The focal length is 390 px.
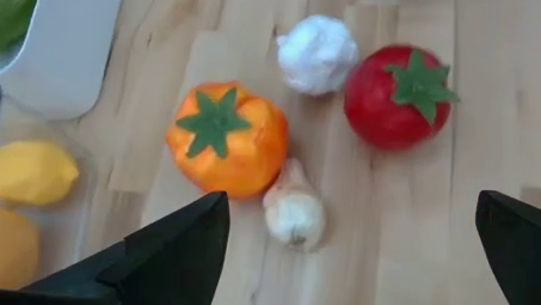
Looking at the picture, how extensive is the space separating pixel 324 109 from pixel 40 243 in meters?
0.237

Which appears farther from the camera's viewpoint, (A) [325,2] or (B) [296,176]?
(A) [325,2]

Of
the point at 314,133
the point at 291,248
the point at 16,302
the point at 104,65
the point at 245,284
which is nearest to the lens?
the point at 16,302

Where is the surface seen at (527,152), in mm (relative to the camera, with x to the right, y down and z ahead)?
(172, 0, 240)

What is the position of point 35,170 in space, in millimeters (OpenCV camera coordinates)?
(-164, 12, 292)

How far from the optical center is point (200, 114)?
24.6 cm

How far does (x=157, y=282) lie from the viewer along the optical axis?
7.3 cm

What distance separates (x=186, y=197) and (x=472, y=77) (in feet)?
0.757

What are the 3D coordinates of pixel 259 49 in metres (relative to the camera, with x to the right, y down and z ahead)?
(-0.008, -0.087, 0.328)

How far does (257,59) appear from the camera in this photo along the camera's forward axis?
1.070 feet

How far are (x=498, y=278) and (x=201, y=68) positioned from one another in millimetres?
292

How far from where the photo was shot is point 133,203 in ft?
1.020

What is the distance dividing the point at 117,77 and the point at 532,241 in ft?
1.155

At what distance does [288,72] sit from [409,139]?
0.310ft

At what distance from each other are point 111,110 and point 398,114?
0.248m

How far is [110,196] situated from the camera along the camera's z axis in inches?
12.55

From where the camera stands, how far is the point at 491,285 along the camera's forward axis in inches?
8.73

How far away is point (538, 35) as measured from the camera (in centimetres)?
26.4

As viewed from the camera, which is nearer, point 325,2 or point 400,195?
point 400,195

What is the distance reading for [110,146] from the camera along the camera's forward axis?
0.336 meters

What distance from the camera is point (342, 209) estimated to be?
0.264 m

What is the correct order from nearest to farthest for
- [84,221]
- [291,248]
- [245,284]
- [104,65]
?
[291,248], [245,284], [84,221], [104,65]

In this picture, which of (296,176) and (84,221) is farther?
(84,221)
